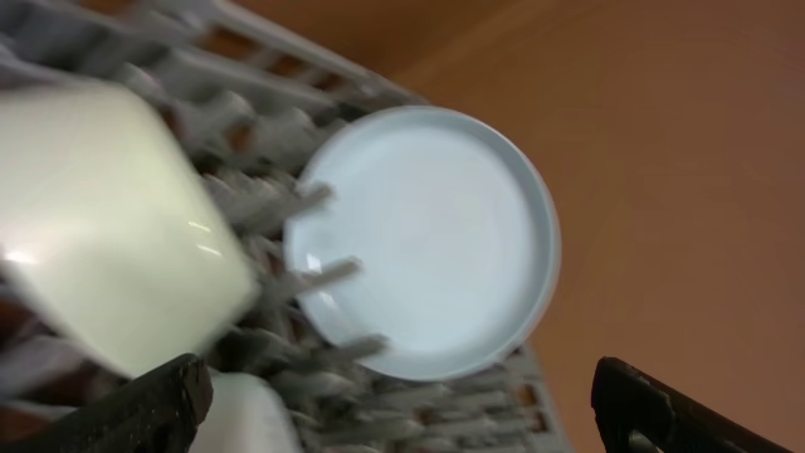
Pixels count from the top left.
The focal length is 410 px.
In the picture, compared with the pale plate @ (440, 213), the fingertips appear lower.
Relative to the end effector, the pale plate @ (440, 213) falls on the right.
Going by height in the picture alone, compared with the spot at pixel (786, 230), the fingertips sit lower.
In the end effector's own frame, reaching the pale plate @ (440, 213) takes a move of 2.9 cm to the right, 4.4 cm down and 20.3 cm forward.
